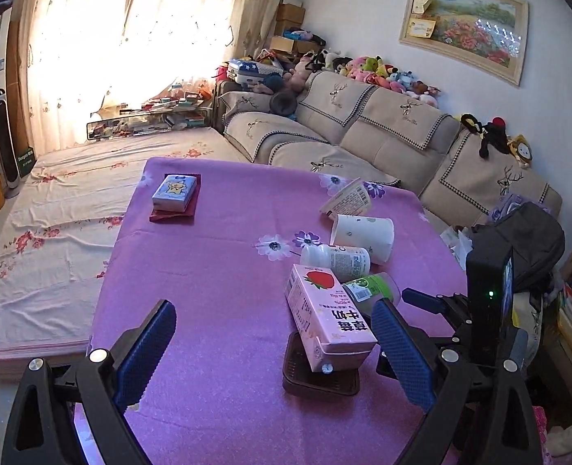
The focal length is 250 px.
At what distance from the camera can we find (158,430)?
142 millimetres

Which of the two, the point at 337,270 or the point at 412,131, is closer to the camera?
the point at 337,270

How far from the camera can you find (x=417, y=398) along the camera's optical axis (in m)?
0.063

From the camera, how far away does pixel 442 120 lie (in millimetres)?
1207

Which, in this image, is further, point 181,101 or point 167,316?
point 181,101

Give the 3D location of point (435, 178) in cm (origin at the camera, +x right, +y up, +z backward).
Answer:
(87.3, 31.3, -125.4)

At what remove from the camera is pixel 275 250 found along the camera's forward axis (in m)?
0.351

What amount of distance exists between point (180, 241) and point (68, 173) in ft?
5.719

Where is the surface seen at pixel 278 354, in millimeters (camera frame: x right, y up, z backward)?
(-6, -123, -233)

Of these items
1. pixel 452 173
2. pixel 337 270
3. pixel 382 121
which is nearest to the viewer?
pixel 337 270

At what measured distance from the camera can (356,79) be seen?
1707 millimetres

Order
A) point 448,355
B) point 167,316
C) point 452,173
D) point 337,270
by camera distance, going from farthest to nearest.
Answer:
point 452,173 > point 337,270 > point 167,316 > point 448,355

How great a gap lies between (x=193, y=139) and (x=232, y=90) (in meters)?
0.591

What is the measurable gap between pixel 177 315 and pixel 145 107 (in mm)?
2573

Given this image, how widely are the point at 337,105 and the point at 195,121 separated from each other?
138.4 cm

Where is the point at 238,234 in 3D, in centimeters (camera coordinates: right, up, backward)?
(-6.9, -0.2, -36.2)

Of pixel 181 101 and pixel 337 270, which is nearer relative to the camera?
pixel 337 270

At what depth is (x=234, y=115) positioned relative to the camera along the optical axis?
1.926 metres

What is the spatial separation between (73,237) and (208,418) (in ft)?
3.886

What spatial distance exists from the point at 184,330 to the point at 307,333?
12.4cm

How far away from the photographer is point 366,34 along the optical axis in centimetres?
161.2

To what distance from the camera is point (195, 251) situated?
31.6 cm

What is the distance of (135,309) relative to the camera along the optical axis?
0.228 metres
